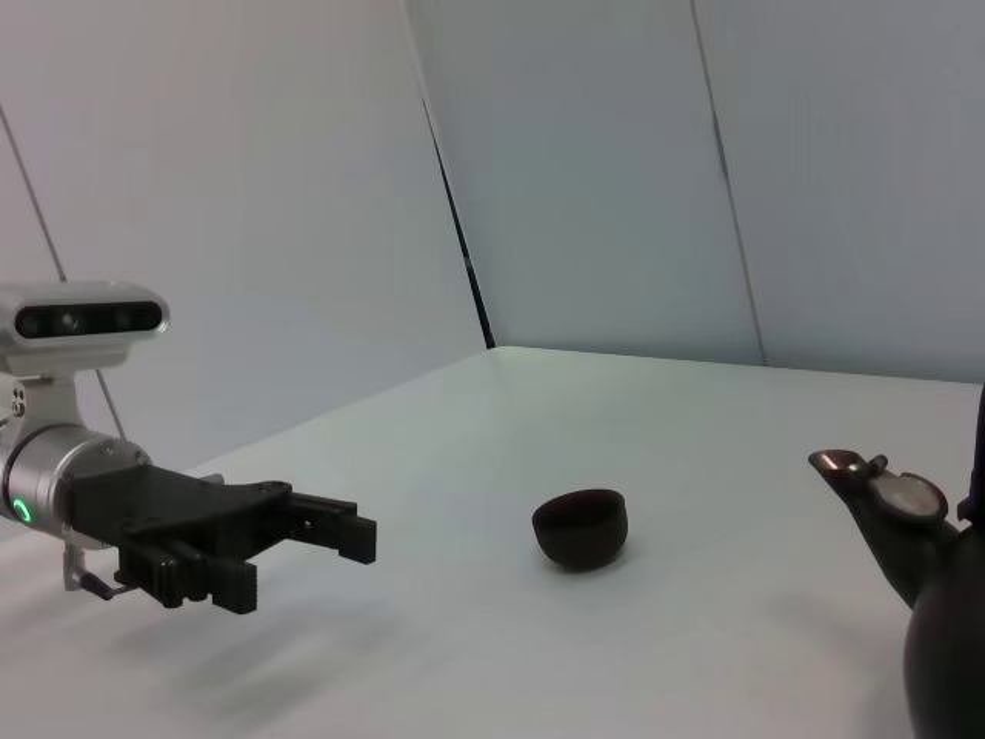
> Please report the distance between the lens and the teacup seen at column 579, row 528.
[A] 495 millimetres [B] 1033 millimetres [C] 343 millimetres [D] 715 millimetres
A
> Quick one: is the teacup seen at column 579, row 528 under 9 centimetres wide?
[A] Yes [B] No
A
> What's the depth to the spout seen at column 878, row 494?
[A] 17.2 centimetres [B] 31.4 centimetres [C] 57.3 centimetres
B
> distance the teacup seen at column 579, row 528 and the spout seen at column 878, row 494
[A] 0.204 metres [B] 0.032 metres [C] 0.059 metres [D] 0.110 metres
A
